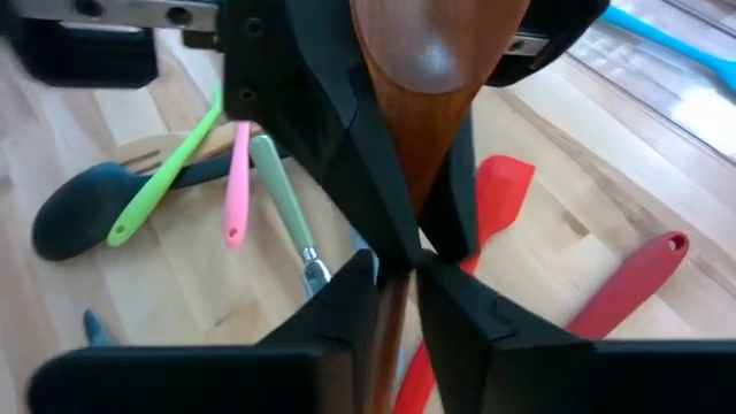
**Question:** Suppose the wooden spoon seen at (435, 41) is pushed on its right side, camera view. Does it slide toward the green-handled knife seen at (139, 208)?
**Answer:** yes

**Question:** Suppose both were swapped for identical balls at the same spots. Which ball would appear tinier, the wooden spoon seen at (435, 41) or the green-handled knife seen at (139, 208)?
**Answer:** the green-handled knife

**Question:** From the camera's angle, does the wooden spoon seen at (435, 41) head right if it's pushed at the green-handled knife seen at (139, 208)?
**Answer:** no

